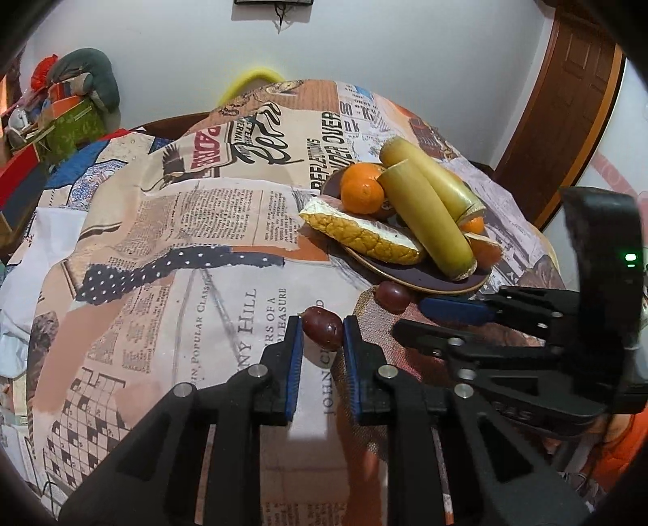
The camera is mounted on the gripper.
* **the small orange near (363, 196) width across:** 3.4 centimeters
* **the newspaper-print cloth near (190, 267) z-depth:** 15.8 centimeters
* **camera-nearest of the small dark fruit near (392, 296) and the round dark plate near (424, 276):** the small dark fruit
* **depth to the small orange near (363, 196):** 18.0 centimeters
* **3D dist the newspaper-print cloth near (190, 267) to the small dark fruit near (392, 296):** 14.6 centimeters
